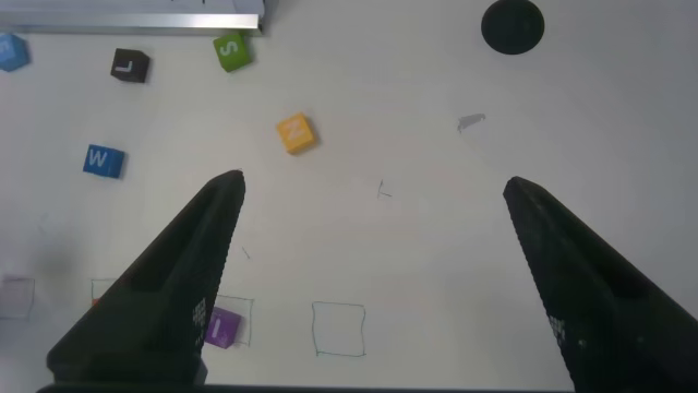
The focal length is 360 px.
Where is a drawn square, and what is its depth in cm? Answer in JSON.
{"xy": [338, 317], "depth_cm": 33.4}
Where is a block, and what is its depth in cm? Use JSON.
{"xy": [129, 66], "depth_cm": 36.3}
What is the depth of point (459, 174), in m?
0.335
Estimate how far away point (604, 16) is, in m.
0.335
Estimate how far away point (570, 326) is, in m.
0.087
